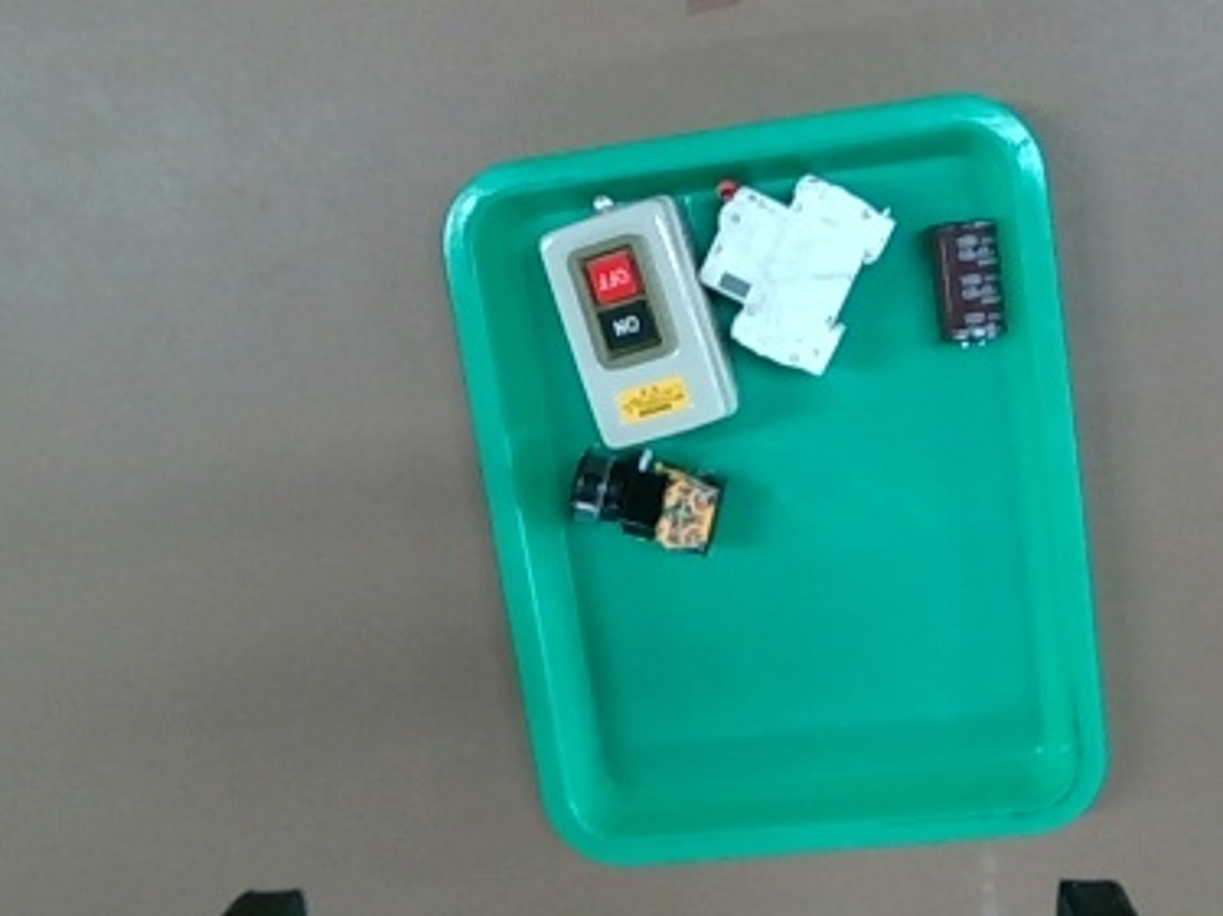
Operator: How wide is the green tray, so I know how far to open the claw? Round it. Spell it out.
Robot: Twenty-six centimetres
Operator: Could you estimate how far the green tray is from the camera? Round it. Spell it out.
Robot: Sixty centimetres
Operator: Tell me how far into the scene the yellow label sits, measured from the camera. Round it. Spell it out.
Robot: Fifty-four centimetres
